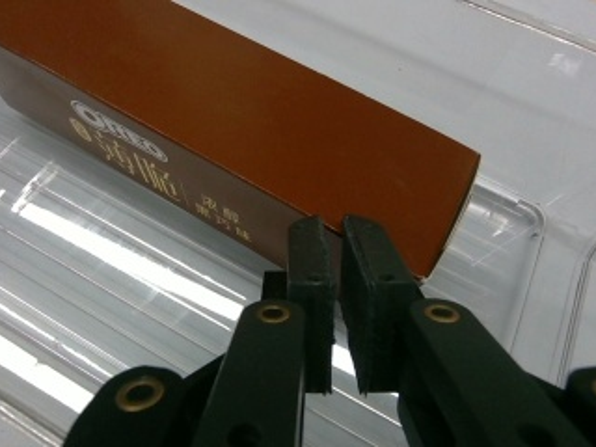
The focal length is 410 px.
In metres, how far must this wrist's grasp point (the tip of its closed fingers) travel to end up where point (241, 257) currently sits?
0.06

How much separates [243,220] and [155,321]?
57mm

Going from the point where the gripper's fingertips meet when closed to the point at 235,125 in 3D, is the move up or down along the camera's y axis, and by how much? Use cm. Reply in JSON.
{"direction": "up", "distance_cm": 3.2}

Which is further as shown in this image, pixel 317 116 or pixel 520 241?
pixel 520 241

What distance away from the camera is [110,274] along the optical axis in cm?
15.8

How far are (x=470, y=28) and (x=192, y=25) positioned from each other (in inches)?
6.92

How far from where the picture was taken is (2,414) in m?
0.14

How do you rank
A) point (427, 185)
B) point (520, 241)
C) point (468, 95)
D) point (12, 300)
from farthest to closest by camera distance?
point (468, 95) → point (520, 241) → point (12, 300) → point (427, 185)

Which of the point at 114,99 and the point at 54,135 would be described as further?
the point at 54,135

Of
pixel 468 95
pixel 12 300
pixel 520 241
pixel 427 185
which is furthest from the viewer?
pixel 468 95

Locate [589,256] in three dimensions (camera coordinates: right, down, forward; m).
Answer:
(0.128, 0.014, 0.177)

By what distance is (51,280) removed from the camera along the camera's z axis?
15.6 centimetres

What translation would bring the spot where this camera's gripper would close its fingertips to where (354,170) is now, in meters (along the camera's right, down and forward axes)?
(0.005, -0.020, -0.012)

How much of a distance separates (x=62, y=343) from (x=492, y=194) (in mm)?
189

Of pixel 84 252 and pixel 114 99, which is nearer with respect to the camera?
pixel 114 99

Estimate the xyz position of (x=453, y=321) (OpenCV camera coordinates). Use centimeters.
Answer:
(2.6, 1.6, 6.7)

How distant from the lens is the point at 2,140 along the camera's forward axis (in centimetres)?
17.9

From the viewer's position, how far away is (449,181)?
0.10m

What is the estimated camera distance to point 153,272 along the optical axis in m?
0.16

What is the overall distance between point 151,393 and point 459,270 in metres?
0.14

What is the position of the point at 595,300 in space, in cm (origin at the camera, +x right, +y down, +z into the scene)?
(12.5, 3.2, 16.9)

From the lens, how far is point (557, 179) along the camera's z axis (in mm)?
192

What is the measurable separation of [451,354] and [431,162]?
5.8cm

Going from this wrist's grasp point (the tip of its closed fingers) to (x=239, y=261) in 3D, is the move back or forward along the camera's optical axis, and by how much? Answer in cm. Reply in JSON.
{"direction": "forward", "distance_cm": 5.1}

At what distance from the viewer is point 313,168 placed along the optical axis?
0.10 metres

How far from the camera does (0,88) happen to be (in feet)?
0.55

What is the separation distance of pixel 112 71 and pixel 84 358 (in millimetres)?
100
